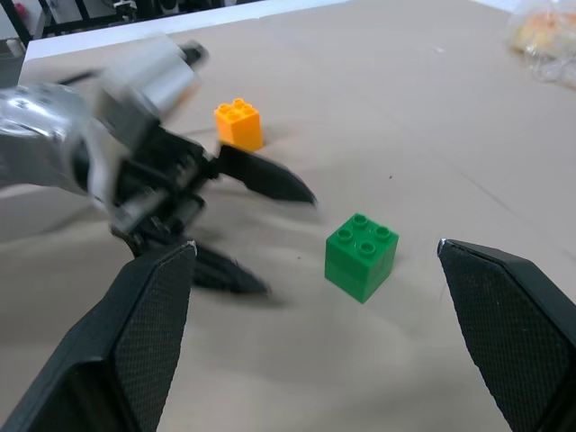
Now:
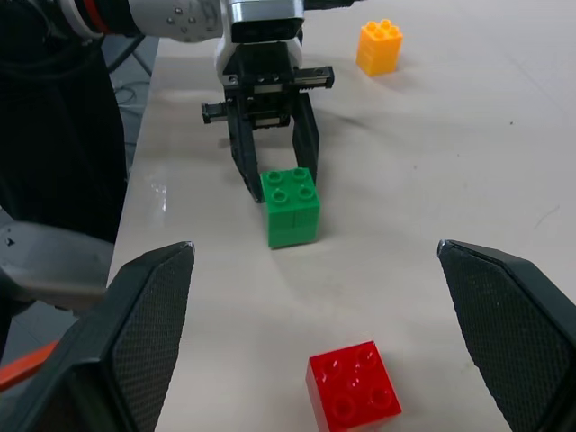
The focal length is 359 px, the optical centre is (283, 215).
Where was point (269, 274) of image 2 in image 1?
out of view
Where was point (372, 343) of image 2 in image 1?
out of view
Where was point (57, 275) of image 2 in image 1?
out of view
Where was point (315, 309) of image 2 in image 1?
out of view
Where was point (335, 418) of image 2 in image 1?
out of view
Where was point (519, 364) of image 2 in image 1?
on the gripper
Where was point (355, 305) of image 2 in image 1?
out of view
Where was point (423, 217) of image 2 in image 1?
[318, 324]
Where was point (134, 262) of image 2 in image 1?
on the gripper
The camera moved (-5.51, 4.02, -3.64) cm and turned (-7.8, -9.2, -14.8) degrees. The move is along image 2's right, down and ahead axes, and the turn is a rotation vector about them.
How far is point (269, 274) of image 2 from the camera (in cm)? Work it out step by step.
Same point in image 1: out of view, so can't triangulate
Depth by eye: about 21.5 cm
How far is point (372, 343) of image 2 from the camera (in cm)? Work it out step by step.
Same point in image 1: out of view, so can't triangulate
Depth by eye: about 15.5 cm
